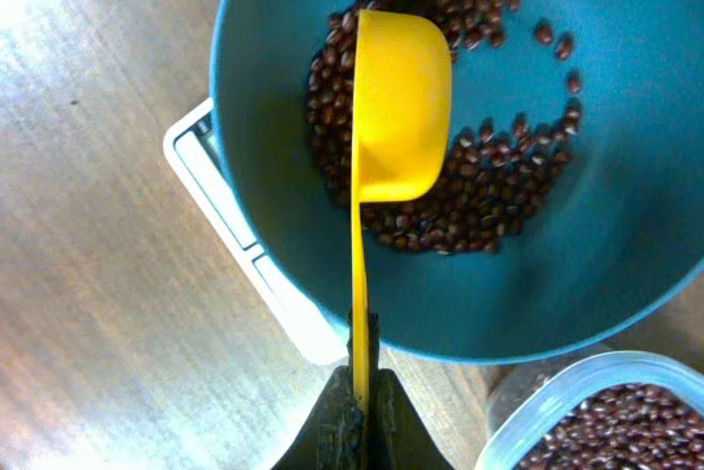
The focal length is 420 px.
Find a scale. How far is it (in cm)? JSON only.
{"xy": [189, 142], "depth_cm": 21.6}
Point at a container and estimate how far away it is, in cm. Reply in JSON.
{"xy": [610, 370], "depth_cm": 17.4}
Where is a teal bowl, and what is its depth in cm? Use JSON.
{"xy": [679, 60], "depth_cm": 14.8}
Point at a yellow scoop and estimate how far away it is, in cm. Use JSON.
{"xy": [404, 65], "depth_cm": 12.5}
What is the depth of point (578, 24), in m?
0.170
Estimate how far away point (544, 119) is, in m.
0.184
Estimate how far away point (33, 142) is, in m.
0.235
